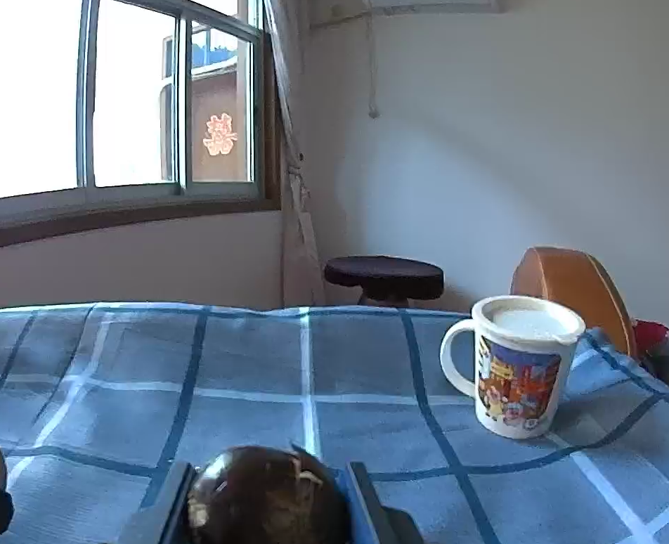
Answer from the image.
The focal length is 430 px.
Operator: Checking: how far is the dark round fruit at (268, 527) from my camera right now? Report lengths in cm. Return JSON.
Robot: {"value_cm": 8.3}
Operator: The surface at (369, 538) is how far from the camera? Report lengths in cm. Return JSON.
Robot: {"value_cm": 7.8}
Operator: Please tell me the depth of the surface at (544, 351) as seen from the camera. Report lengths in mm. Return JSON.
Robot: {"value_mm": 291}
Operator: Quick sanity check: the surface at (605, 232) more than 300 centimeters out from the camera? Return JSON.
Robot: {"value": false}
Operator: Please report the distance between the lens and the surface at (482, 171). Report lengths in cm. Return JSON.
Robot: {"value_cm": 231.4}
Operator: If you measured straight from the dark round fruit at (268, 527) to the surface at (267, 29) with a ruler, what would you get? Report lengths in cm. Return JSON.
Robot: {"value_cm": 262.0}
